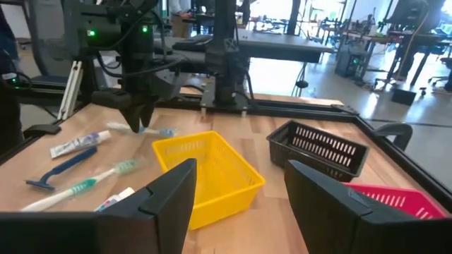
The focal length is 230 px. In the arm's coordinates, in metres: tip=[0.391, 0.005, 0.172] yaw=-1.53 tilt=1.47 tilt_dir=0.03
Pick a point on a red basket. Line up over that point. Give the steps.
Red basket: pixel (408, 200)
Spot straight below the gripper: below the image
Gap right in the image ≈ 0.252 m
Gap up in the image ≈ 0.145 m
Image right, in the arm's axes = (cos(yaw), sin(yaw)) = (cos(-1.53), sin(-1.53)) = (0.041, -0.999)
Image up, in the arm's axes = (-sin(yaw), cos(yaw)) = (0.999, 0.041)
Move = gap right × image right + gap up × image up = 0.252 × (0.041, -0.999) + 0.145 × (0.999, 0.041) = (0.155, -0.246) m
New position = tip + move = (0.391, 0.005) + (0.155, -0.246) = (0.546, -0.241) m
Length of the move = √(0.155² + (-0.246)²) = 0.291 m
Lined up already (within 0.02 m)? 0.291 ≥ 0.02, so no
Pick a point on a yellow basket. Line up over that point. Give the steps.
Yellow basket: pixel (229, 182)
Spot straight below the gripper: below the image
Gap right in the image ≈ 0.012 m
Gap up in the image ≈ 0.202 m
Image right, in the arm's axes = (cos(yaw), sin(yaw)) = (cos(-1.53), sin(-1.53)) = (0.041, -0.999)
Image up, in the arm's axes = (-sin(yaw), cos(yaw)) = (0.999, 0.041)
Move = gap right × image right + gap up × image up = 0.012 × (0.041, -0.999) + 0.202 × (0.999, 0.041) = (0.202, -0.004) m
New position = tip + move = (0.391, 0.005) + (0.202, -0.004) = (0.593, 0.001) m
Length of the move = √(0.202² + (-0.004)²) = 0.202 m
Lined up already (within 0.02 m)? 0.202 ≥ 0.02, so no
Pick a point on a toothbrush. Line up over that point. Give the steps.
Toothbrush: pixel (128, 166)
Spot straight below the gripper: below the image
Gap right in the image ≈ -0.157 m
Gap up in the image ≈ 0.223 m
Image right, in the arm's axes = (cos(yaw), sin(yaw)) = (cos(-1.53), sin(-1.53)) = (0.041, -0.999)
Image up, in the arm's axes = (-sin(yaw), cos(yaw)) = (0.999, 0.041)
Move = gap right × image right + gap up × image up = -0.157 × (0.041, -0.999) + 0.223 × (0.999, 0.041) = (0.216, 0.166) m
New position = tip + move = (0.391, 0.005) + (0.216, 0.166) = (0.607, 0.171) m
Length of the move = √(0.216² + 0.166²) = 0.272 m
Lined up already (within 0.02 m)? 0.272 ≥ 0.02, so no
